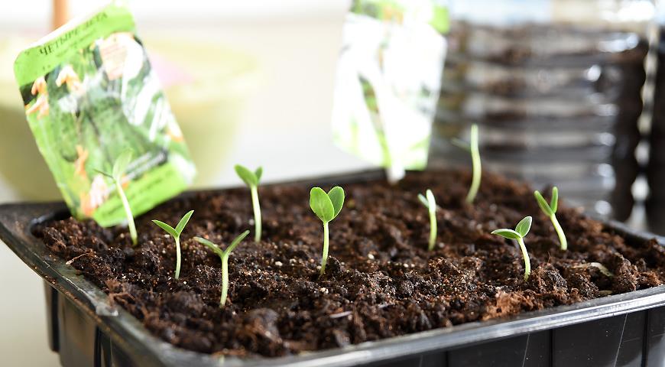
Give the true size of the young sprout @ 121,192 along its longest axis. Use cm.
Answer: The estimate for the length of the young sprout @ 121,192 is 5.2 cm.
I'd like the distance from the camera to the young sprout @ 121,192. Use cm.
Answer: The young sprout @ 121,192 sits 74.6 cm from the camera.
